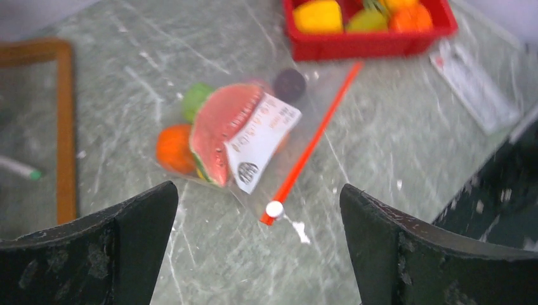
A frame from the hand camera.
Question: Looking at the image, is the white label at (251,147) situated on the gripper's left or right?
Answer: left

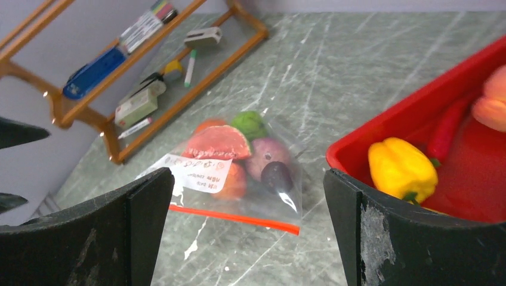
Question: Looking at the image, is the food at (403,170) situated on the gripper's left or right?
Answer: right

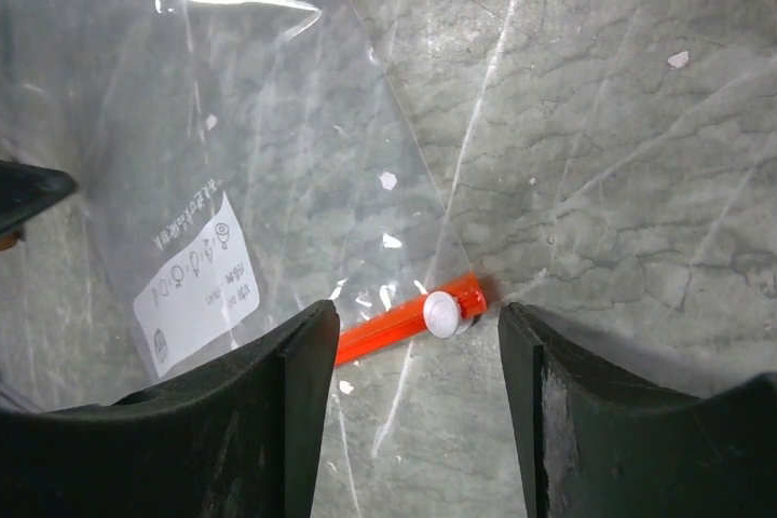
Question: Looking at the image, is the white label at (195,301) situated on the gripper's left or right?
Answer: left

